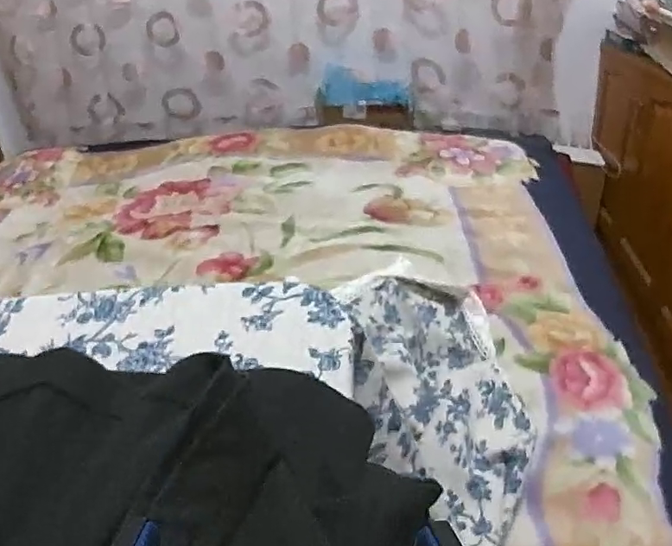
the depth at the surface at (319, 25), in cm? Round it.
178 cm
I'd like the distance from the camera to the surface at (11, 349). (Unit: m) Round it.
0.28 m
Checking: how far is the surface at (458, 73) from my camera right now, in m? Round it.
1.80 m
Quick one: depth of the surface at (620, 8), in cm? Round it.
146 cm
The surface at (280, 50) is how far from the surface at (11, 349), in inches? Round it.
70 in
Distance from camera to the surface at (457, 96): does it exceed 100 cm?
yes
